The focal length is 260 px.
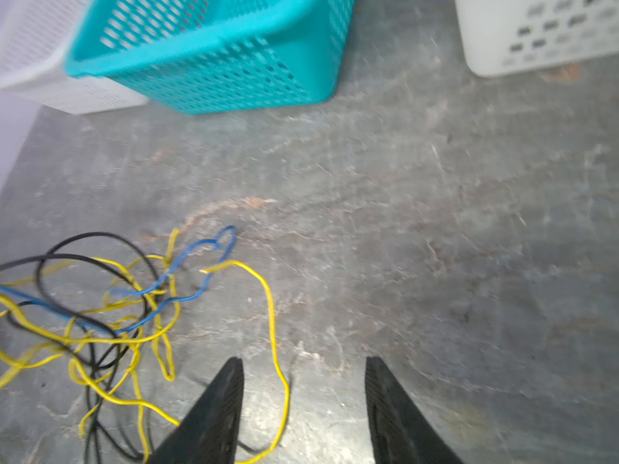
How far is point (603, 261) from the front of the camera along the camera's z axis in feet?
0.465

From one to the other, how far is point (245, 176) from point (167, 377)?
18.0cm

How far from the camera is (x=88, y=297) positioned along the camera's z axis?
0.294m

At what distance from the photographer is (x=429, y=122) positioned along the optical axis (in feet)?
0.639

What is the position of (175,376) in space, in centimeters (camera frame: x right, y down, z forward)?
(-11.5, 11.5, 22.3)

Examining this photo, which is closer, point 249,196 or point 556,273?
point 556,273

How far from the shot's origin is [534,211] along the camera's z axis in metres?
0.158

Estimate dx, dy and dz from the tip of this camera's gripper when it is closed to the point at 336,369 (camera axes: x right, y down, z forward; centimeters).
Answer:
(2.1, 3.8, 8.1)

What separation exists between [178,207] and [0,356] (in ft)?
1.009

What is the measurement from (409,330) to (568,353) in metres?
0.076

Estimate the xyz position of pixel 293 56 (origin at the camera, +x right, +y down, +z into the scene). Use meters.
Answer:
(-0.011, -0.110, 0.171)

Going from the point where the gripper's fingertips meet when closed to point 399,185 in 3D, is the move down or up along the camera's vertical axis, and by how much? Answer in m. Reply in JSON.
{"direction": "up", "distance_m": 0.080}

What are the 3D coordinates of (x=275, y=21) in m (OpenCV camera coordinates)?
(-0.018, -0.101, 0.130)

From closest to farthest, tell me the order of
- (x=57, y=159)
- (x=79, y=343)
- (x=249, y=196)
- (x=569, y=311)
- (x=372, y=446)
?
1. (x=372, y=446)
2. (x=569, y=311)
3. (x=249, y=196)
4. (x=79, y=343)
5. (x=57, y=159)

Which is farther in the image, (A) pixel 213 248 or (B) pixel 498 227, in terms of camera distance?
(A) pixel 213 248

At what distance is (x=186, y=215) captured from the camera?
0.267 meters

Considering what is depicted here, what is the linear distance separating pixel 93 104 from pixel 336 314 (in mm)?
436

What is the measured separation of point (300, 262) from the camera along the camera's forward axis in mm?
206

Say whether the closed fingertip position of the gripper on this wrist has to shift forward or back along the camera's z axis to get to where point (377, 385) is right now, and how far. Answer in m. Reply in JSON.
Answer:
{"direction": "back", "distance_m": 0.018}

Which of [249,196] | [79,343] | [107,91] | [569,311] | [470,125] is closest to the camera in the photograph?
[569,311]

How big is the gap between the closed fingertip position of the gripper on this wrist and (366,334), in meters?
0.091

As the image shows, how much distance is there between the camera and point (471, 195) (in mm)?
173

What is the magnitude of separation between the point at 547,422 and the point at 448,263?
3.27 inches

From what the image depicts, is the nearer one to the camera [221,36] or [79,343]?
[221,36]

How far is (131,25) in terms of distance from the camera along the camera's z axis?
26.0 cm

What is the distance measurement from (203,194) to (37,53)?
402mm

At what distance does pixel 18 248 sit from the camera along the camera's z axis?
386 millimetres
